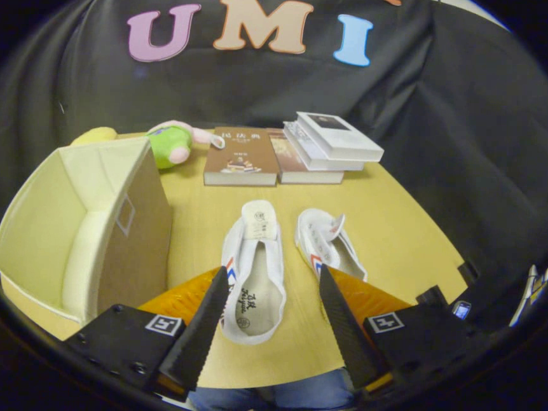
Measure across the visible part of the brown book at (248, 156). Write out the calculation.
Real size ≈ 17.6 cm
Edges: (206, 156), (276, 156)
Apparent size = 276 - 206 = 70 px
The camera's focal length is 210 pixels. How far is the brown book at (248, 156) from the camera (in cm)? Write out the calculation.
Depth = focal length * real size / apparent size = 210 * 17.6 / 70 = 52.8 cm
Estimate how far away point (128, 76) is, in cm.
55.9
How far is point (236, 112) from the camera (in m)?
0.816
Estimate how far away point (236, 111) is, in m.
0.810
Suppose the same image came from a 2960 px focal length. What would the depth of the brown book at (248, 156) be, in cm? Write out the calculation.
Depth = focal length * real size / apparent size = 2960 * 17.6 / 70 = 744.2 cm
